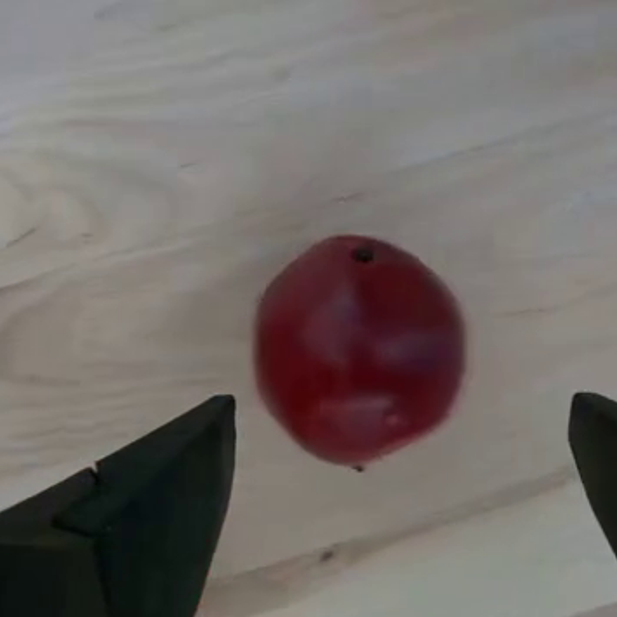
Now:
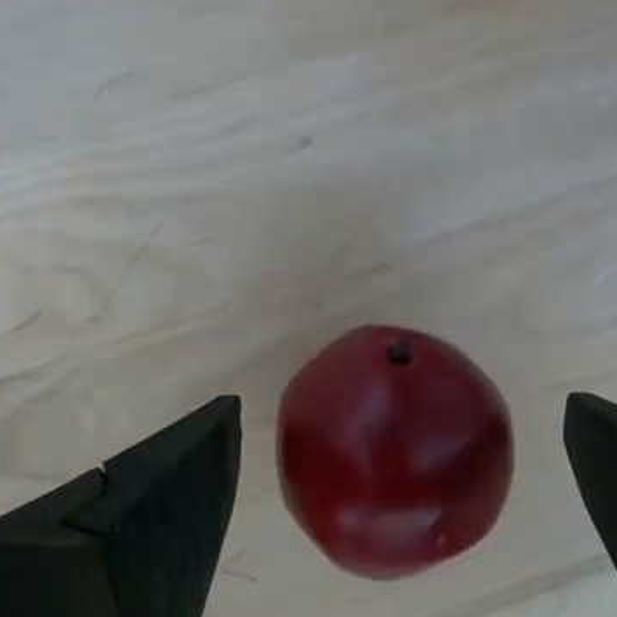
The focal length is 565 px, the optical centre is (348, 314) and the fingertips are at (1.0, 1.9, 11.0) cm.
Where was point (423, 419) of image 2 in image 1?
[383, 313]
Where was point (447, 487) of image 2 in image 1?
[404, 377]
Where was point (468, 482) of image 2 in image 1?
[424, 373]
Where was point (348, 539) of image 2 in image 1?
[313, 422]
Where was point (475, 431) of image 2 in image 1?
[431, 329]
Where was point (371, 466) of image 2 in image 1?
[334, 356]
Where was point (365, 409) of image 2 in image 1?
[331, 303]
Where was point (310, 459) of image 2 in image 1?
[280, 353]
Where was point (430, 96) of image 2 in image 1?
[403, 37]
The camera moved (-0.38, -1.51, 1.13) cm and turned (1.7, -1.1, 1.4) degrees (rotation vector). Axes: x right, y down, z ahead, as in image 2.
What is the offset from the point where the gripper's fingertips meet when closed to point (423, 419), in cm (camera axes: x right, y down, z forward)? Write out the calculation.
Same point in image 1: (383, 313)
Lens distortion: small
Without the rotation = (383, 313) rotated by (-1.7, 1.1, -1.4) degrees = (394, 329)
Shift in y = 329 − 419 = -90 px
Pixels from centre = 329 − 314 = 15 px
Depth = (focal length × move down − pixels from centre × move ahead) ÷ shift = (565 × (-1.51) − 15 × 1.13) ÷ (-90) = (-853.15 − 16.95) ÷ (-90) = -870.1 ÷ (-90) = 9.7 cm
Right of the camera = (x − centre x) × depth ÷ focal length = (423 − 348) × 9.7 ÷ 565 = 1.3 cm
Down from the camera = (y − centre y) × depth ÷ focal length = (419 − 314) × 9.7 ÷ 565 = 1.8 cm
From the fingertips = (right, down, depth) − fingertips = (1.3, 1.8, 9.7) − (1.0, 1.9, 11.0) = (0.3, -0.1, -1.3) cm
Would the fingertips close on that exact spot? yes
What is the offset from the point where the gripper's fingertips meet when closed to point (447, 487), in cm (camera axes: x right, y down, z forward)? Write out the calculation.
Same point in image 1: (404, 377)
Lens distortion: small
Without the rotation = (404, 377) rotated by (-1.7, 1.1, -1.4) degrees = (417, 393)
Shift in y = 393 − 487 = -94 px
Pixels from centre = 393 − 314 = 79 px
Depth = (focal length × move down − pixels from centre × move ahead) ÷ shift = (565 × (-1.51) − 79 × 1.13) ÷ (-94) = (-853.15 − 89.27) ÷ (-94) = -942.42 ÷ (-94) = 10.0 cm
Right of the camera = (x − centre x) × depth ÷ focal length = (447 − 348) × 10.0 ÷ 565 = 1.8 cm
Down from the camera = (y − centre y) × depth ÷ focal length = (487 − 314) × 10.0 ÷ 565 = 3.1 cm
From the fingertips = (right, down, depth) − fingertips = (1.8, 3.1, 10.0) − (1.0, 1.9, 11.0) = (0.8, 1.2, -1.0) cm
Would the fingertips close on that exact spot? yes
